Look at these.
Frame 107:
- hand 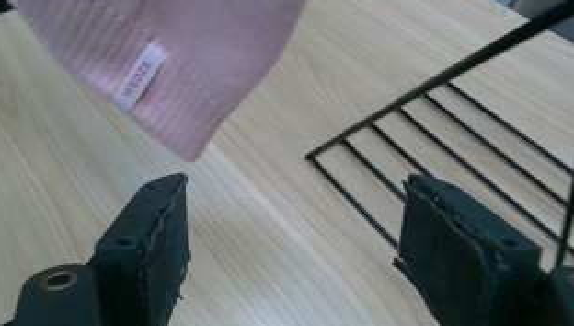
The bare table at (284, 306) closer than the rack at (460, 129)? yes
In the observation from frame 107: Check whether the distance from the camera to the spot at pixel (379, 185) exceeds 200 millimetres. yes
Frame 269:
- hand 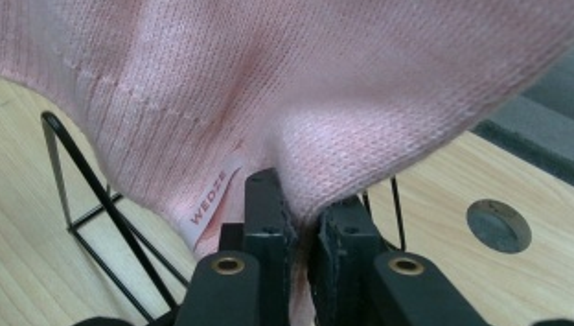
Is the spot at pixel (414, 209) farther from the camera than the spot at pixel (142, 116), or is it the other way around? the spot at pixel (414, 209)
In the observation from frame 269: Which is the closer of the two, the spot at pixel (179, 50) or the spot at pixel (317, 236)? the spot at pixel (317, 236)
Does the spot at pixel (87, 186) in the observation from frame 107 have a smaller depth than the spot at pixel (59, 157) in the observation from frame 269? yes
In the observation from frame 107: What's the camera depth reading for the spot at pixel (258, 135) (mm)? 316 millimetres
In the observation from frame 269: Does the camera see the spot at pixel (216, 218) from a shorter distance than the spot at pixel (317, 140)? no
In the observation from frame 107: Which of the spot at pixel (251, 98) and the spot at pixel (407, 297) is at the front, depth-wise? the spot at pixel (407, 297)
